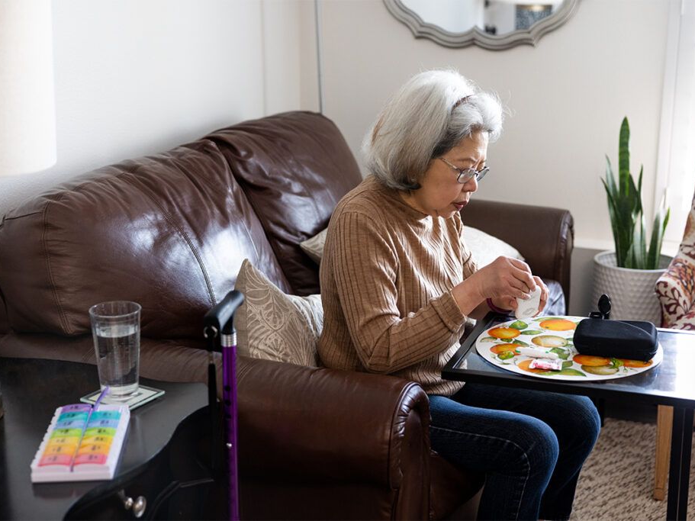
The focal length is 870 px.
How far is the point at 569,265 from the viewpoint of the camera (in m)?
2.81

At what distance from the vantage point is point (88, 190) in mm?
1810

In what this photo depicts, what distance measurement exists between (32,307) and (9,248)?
0.40 ft

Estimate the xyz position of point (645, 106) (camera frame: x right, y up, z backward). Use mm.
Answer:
(1047, 541, -3031)

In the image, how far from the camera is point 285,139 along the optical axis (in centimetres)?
257

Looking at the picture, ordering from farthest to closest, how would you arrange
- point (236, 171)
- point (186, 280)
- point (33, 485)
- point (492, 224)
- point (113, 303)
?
point (492, 224), point (236, 171), point (186, 280), point (113, 303), point (33, 485)

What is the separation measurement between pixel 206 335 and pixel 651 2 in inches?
92.1

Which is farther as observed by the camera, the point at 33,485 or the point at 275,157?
the point at 275,157

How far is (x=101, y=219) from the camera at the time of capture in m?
1.75

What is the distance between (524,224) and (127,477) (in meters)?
1.88

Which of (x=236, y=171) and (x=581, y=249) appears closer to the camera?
(x=236, y=171)

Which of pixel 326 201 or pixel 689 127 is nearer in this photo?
pixel 326 201

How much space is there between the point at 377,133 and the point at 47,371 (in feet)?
2.66

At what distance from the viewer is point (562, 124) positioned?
124 inches

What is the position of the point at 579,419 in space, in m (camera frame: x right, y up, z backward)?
(0.50, -0.35, -1.88)

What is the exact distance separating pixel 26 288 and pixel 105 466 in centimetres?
60

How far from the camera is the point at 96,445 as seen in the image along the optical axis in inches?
49.0

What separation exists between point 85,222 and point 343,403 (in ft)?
2.12

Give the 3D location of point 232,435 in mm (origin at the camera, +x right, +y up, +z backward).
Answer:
(-171, -259, -1290)

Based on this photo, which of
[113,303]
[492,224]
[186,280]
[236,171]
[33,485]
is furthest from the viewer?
[492,224]

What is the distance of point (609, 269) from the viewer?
2.91 meters

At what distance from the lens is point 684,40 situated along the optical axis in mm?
2940

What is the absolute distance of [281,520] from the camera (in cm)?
160
